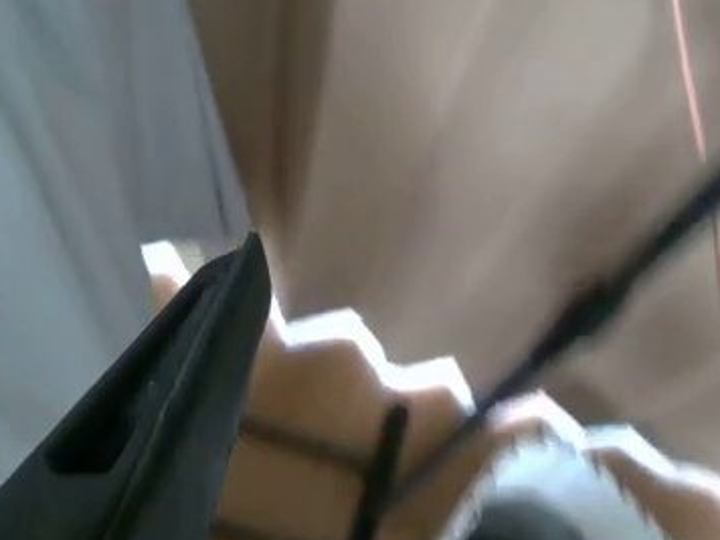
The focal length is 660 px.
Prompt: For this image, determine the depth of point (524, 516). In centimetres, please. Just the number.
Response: 75

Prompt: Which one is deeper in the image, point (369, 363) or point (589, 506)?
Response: point (369, 363)

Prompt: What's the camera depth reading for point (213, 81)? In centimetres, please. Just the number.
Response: 65

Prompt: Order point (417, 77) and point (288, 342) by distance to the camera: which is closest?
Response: point (417, 77)

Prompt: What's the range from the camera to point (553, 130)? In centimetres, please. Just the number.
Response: 58

